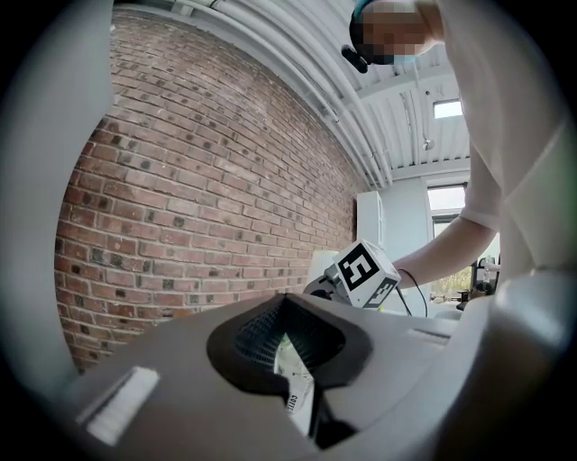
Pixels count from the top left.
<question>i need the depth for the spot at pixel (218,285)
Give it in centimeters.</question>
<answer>Approx. 52.2 cm.</answer>
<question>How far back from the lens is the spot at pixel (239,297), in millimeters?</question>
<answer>Approx. 585 mm.</answer>
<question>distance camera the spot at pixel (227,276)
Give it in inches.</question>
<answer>Approx. 21.8 in.</answer>
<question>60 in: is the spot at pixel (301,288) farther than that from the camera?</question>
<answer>No.</answer>
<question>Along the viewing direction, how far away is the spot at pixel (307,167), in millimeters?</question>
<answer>Approx. 1022 mm.</answer>
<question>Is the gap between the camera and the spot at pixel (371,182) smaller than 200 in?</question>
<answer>Yes.</answer>
